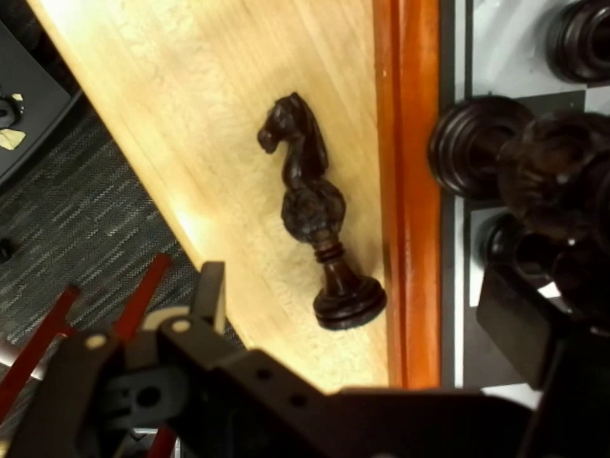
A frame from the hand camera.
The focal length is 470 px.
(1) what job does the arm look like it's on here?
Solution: It looks like the robot is handling chess pieces, probably picking one up or placing one.
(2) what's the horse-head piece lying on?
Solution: It's lying on the light wood surface, next to the reddish-brown wooden edge.
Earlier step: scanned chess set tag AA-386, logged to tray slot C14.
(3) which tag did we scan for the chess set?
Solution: The chess set tag was AA-386.
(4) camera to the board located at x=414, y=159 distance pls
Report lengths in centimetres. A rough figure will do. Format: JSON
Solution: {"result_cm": 18}
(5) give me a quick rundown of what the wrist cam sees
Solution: A dark carved horse-head chess piece is lying on its side on a light wood surface. To the right is a reddish-brown wooden edge and a checkered board with more dark pieces on it. Black gripper parts cover the bottom of the view, and there's dark carpet with some red bars at the left.
